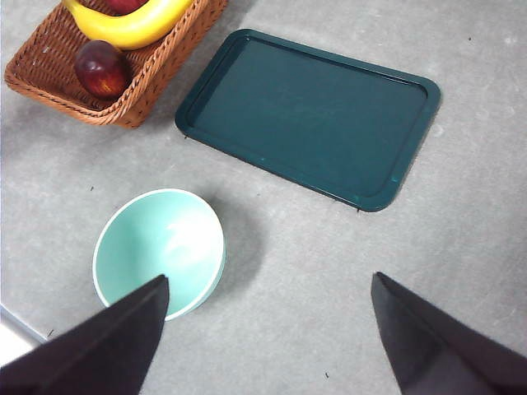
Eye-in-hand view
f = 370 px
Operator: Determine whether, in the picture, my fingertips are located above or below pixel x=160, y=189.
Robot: Below.
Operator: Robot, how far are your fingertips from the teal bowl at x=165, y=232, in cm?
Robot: Roughly 28.8 cm.
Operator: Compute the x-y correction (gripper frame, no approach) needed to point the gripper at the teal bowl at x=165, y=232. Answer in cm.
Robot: 10.9 cm left, 10.4 cm down.
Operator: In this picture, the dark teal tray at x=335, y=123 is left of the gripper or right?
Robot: Right.
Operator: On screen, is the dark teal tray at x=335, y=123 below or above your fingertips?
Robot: Above.
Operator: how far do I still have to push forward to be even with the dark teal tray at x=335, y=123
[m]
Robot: Roughly 0.298 m.
